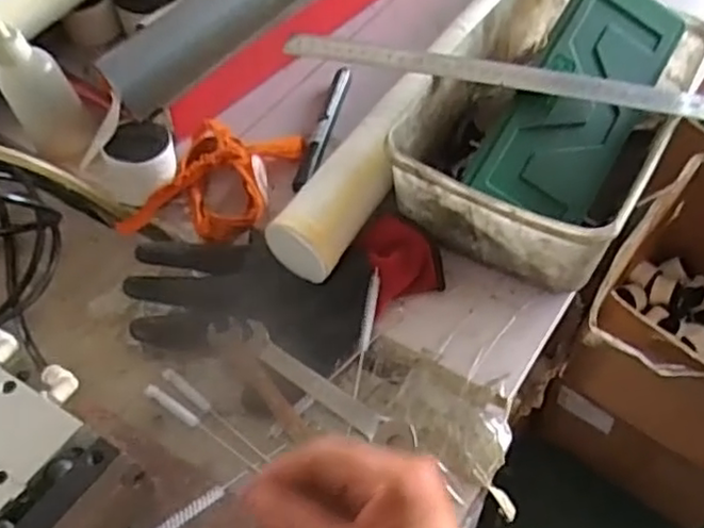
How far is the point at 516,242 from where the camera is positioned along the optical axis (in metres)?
0.467

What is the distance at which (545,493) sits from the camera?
113.9 centimetres

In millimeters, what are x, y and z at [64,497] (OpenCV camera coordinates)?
(-158, 130, 394)

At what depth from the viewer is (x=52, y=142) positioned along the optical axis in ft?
1.983

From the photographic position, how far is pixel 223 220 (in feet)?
1.746

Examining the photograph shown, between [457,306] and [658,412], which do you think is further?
[658,412]

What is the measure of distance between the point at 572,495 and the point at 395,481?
3.066 ft

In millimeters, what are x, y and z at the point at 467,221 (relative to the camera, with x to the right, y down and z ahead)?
(80, -29, 482)

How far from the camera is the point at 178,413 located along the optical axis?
47.0 centimetres

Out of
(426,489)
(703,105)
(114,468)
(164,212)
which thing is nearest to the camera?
(426,489)

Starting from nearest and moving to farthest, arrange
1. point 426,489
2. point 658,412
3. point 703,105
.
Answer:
1. point 426,489
2. point 703,105
3. point 658,412

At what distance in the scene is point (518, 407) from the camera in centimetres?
93.4

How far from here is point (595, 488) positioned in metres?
1.112

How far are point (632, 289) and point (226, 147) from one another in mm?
897

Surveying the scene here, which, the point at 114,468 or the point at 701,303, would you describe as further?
the point at 701,303

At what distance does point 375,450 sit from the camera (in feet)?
1.064

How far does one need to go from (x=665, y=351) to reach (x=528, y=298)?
506 mm

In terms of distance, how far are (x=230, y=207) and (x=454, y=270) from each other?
0.605 feet

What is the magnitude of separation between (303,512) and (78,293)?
30.3 cm

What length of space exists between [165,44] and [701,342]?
3.093 ft

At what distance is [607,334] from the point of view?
2.944 feet

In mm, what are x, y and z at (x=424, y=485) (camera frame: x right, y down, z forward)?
(34, 105, 319)
